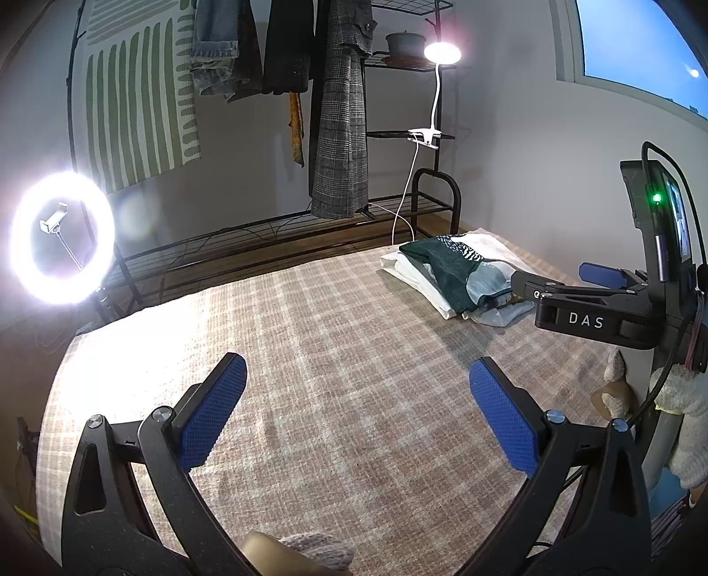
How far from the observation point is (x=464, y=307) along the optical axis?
395 millimetres

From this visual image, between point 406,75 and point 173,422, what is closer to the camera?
point 173,422

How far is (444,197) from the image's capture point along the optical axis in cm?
146.5

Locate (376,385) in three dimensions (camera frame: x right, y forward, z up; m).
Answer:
(0.028, 0.323, -0.125)

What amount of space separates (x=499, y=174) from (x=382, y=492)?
1.33m

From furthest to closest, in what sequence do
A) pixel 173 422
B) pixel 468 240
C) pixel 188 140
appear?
pixel 188 140
pixel 468 240
pixel 173 422

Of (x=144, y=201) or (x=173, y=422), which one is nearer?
(x=173, y=422)

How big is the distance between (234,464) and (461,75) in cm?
173.0

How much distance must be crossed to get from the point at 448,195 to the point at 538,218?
0.57 metres

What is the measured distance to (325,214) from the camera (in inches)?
30.83

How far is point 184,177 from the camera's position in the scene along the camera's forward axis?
111.1cm

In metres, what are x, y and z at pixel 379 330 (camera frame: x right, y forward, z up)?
(0.038, 0.403, -0.069)

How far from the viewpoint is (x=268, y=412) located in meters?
0.29

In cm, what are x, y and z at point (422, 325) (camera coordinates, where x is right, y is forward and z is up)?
(10.5, 41.0, -6.3)

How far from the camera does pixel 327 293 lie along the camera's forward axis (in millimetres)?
485

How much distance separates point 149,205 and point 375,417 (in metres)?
1.46

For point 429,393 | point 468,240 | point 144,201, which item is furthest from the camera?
point 144,201

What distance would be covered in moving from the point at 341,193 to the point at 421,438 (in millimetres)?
658

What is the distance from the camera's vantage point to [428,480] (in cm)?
21.7

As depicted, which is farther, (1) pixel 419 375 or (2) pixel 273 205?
(2) pixel 273 205

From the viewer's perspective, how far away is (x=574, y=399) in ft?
0.86

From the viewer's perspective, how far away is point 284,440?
0.867ft

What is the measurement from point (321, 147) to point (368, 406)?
2.161ft
